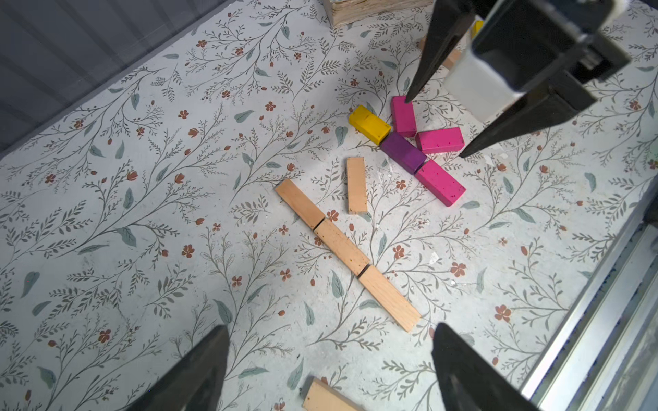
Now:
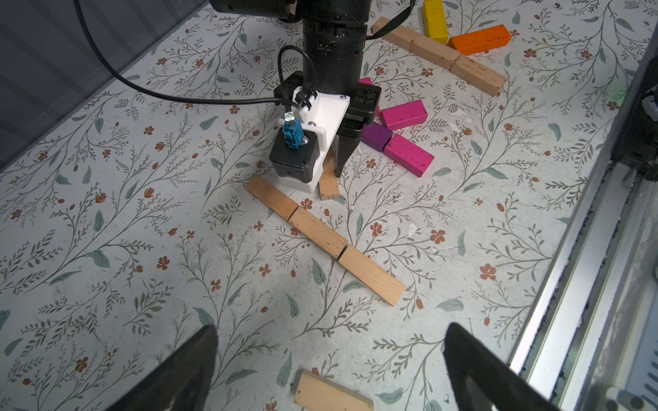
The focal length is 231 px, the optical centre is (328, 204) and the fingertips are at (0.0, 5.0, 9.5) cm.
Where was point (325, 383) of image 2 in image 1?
[333, 394]
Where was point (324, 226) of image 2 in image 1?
[348, 241]
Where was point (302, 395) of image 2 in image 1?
[311, 402]
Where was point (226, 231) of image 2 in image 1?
[251, 229]
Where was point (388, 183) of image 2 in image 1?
[416, 208]
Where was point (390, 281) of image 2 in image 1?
[407, 307]
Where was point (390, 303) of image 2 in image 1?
[404, 328]
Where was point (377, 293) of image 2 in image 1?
[393, 316]
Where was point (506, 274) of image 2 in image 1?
[520, 318]
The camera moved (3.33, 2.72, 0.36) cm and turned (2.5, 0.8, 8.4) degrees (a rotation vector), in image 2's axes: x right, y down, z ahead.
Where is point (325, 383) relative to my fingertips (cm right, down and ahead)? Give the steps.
Match in image 1: (333, 394)
Lens distortion: small
With the camera's turn undone = (333, 394) rotated by (-2.5, -0.8, -8.4) degrees = (359, 409)
Disparity in x = 359 - 325 = 34 px
Pixels from centre = 359 - 328 = 31 px
Depth = (focal length × move right - pixels from centre × move ahead) / disparity = (231 × 3.33 - 31 × 0.36) / 34 = (769.23 - 11.16) / 34 = 758.07 / 34 = 22.3 cm
Right of the camera ≈ -0.3 cm
Down from the camera ≈ 16.2 cm
From the fingertips = (right, down, depth) - fingertips = (-0.3, 16.2, 22.3) - (0.0, 5.0, 9.5) = (-0.3, 11.2, 12.8) cm
Between the fingers? no
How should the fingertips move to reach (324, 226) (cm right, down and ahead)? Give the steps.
Match in image 1: (348, 241)
Lens distortion: small
With the camera's turn undone = (348, 241) rotated by (-2.5, -0.8, -8.4) degrees = (351, 248)
Disparity in x = 351 - 324 = 27 px
Pixels from centre = 351 - 328 = 23 px
Depth = (focal length × move right - pixels from centre × move ahead) / disparity = (231 × 3.33 - 23 × 0.36) / 27 = (769.23 - 8.28) / 27 = 760.95 / 27 = 28.2 cm
Right of the camera ≈ -0.5 cm
Down from the camera ≈ 2.5 cm
From the fingertips = (right, down, depth) - fingertips = (-0.5, 2.5, 28.2) - (0.0, 5.0, 9.5) = (-0.5, -2.5, 18.7) cm
Between the fingers? no
